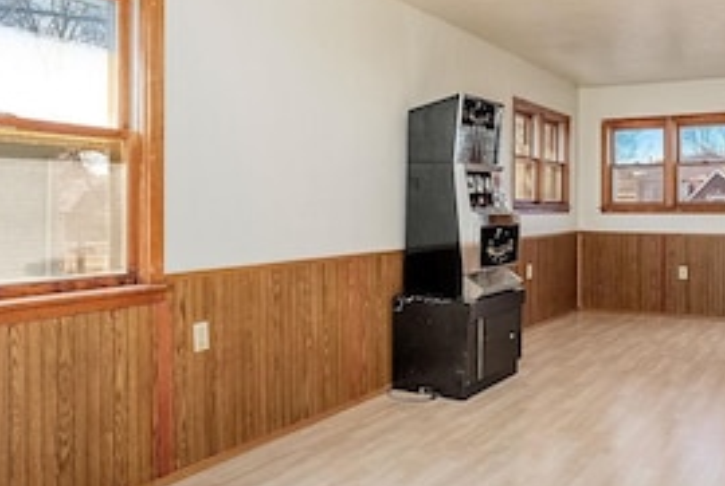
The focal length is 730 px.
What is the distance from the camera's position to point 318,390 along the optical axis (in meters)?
4.16

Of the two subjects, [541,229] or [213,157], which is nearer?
[213,157]

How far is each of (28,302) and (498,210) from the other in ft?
9.65

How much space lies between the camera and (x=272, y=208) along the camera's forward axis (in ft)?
12.7

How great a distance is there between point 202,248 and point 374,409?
1461mm

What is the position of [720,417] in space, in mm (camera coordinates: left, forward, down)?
(-1995, 3830, 971)

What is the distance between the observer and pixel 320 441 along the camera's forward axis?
380cm

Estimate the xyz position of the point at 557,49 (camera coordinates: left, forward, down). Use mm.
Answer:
(-1696, 6072, -1666)

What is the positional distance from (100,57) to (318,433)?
207 cm

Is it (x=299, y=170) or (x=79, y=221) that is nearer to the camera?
(x=79, y=221)

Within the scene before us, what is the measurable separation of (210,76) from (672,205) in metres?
5.52

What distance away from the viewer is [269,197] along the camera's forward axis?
3.85 meters

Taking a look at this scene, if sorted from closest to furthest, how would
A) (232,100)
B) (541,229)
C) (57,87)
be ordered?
1. (57,87)
2. (232,100)
3. (541,229)

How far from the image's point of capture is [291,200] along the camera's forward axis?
397cm

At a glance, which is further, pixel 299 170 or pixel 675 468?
pixel 299 170

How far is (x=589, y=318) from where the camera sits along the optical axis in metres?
7.27

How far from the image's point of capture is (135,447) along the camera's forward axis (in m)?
3.25

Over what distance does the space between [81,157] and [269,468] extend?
5.11 feet

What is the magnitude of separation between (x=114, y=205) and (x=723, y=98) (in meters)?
6.11

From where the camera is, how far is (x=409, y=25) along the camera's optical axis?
490cm

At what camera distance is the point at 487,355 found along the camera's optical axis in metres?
4.57

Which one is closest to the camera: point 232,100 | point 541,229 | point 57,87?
point 57,87

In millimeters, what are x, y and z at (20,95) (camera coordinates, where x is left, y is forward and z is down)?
(1203, 2903, -542)
